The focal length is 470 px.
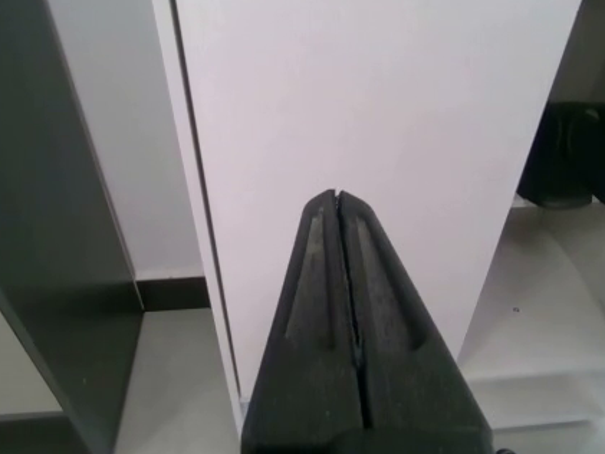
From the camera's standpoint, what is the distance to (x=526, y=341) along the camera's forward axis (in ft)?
2.047

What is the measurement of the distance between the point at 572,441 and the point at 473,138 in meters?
0.551

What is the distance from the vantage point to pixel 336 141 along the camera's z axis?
33.8 cm

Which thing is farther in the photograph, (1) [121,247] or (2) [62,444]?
(1) [121,247]

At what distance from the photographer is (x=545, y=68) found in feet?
1.053

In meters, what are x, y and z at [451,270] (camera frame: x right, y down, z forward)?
(0.137, 0.041, 0.443)

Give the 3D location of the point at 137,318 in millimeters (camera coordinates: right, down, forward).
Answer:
(-277, 152, 790)

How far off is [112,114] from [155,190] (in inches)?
4.89

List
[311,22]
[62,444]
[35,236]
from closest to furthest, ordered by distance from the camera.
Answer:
[311,22]
[35,236]
[62,444]

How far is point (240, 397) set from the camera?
1.781 feet

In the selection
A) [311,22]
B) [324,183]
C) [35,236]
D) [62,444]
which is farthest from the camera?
[62,444]

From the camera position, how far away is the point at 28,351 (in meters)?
0.459

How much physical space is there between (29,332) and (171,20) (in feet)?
1.100

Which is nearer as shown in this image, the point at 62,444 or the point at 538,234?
the point at 62,444

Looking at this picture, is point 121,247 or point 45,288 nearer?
point 45,288

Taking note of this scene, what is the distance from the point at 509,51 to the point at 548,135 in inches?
10.68

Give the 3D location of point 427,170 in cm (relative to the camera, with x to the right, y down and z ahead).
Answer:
(9.5, -4.3, 36.6)

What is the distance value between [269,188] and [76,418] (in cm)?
39.6

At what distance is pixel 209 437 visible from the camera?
67.5cm

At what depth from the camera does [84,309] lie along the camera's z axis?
22.88 inches

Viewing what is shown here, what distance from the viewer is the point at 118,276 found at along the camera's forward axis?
0.708 metres

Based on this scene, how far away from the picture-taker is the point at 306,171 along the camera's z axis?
1.154 ft

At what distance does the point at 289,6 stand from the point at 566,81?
53.1 centimetres
